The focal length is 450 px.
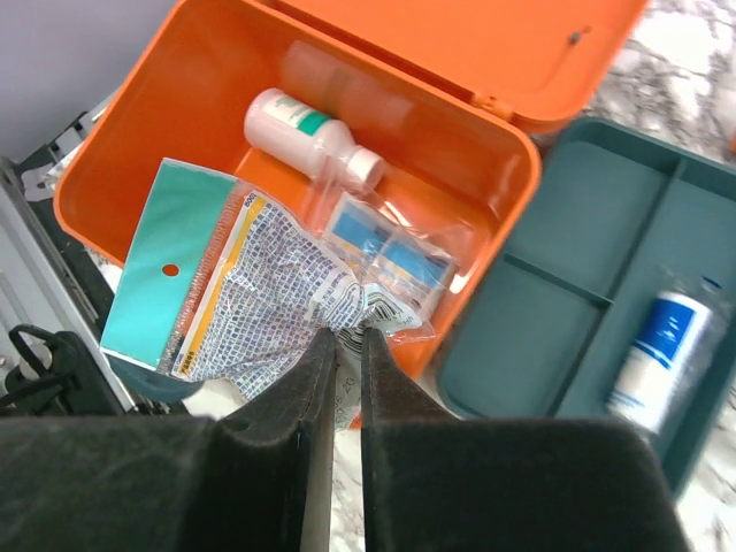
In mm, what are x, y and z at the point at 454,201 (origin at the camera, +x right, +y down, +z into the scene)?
(60, -55, 324)

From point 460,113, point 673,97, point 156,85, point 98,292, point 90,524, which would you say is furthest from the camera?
point 98,292

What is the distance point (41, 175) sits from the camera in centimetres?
40.8

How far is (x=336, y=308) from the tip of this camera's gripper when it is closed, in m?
0.01

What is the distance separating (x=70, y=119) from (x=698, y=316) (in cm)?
53.7

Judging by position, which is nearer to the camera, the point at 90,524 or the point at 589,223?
the point at 90,524

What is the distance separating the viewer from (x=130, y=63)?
0.42 metres

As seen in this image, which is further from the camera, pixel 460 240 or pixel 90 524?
pixel 460 240

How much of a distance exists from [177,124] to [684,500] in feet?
1.30

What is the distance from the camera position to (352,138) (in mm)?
323

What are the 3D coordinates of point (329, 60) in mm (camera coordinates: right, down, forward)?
(-23, -119, 245)

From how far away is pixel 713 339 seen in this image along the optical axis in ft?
0.88

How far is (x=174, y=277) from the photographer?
0.14m

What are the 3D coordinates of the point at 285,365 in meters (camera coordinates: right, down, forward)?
(-0.028, 0.028, 0.147)

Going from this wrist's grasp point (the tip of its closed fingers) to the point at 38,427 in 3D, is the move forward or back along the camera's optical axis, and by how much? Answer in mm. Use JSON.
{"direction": "back", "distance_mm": 115}

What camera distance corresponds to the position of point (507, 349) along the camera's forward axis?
31.0 cm

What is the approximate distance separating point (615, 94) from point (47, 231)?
0.48 meters

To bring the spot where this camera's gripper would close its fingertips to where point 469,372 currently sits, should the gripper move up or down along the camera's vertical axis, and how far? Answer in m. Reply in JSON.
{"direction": "down", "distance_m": 0.045}

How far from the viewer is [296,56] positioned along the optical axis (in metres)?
0.26

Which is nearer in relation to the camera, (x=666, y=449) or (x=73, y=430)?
(x=73, y=430)

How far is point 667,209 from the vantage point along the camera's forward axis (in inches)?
12.00

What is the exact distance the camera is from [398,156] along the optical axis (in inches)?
12.48

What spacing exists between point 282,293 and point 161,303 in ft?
0.13

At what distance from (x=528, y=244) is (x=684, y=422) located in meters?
0.15

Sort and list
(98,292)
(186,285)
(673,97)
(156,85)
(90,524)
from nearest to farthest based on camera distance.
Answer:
(90,524) < (186,285) < (156,85) < (673,97) < (98,292)

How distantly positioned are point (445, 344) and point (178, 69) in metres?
0.24

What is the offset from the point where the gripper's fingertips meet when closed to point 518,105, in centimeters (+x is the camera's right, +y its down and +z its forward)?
(7.7, -10.4, 6.9)
